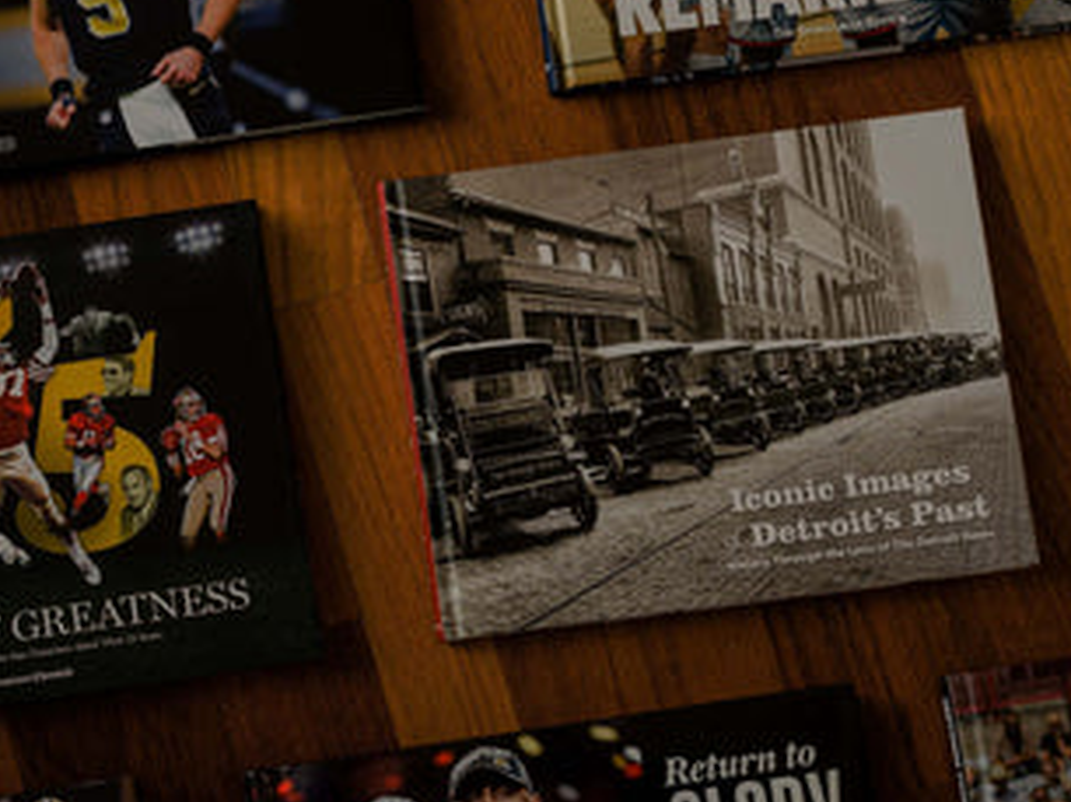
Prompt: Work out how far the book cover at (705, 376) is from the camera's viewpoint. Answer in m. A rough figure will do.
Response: 0.90

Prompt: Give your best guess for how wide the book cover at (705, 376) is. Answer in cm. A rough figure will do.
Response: 28

